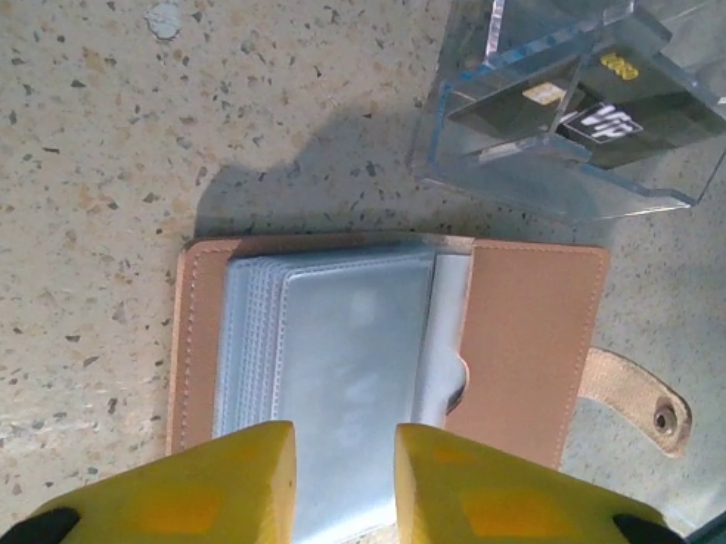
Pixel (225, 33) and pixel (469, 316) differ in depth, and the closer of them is pixel (225, 33).
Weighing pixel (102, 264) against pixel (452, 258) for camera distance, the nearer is pixel (102, 264).
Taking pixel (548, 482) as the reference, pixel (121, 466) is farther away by 79 mm.
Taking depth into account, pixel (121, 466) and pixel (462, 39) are 161 mm apart.
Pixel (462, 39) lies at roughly 182 mm from the camera.
